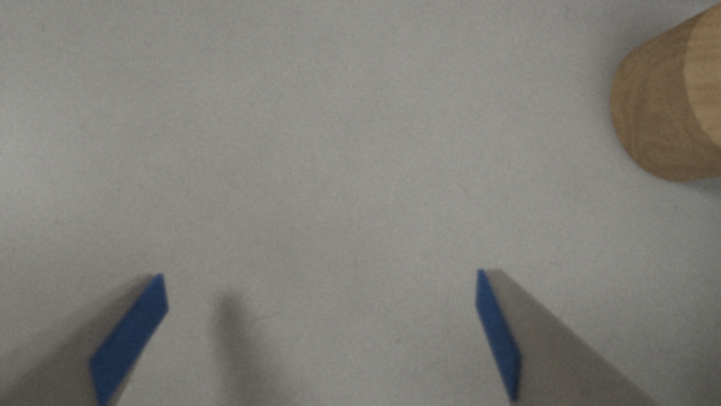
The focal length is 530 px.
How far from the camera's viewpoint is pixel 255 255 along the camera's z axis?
130 millimetres

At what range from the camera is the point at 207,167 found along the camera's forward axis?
0.426ft

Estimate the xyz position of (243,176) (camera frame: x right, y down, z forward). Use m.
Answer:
(-0.029, -0.007, 0.131)

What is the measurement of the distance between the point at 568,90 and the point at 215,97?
0.098 metres

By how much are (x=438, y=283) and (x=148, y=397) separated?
75mm

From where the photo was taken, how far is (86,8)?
12.7cm

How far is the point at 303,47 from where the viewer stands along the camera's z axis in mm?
138

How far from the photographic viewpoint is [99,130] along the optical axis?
0.125 meters

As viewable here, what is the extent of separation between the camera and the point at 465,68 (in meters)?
0.147

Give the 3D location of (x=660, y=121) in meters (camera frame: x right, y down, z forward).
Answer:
(0.078, -0.021, 0.138)

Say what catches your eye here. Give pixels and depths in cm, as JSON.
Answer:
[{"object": "cylinder", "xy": [673, 100], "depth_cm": 13.2}]

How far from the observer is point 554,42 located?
0.504 ft

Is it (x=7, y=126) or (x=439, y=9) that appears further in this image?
(x=439, y=9)

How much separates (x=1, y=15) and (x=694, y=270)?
19.5 centimetres

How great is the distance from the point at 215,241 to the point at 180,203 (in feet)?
0.041

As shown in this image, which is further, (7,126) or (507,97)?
(507,97)

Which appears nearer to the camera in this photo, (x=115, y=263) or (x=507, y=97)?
(x=115, y=263)

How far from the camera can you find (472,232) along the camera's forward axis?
5.62 inches
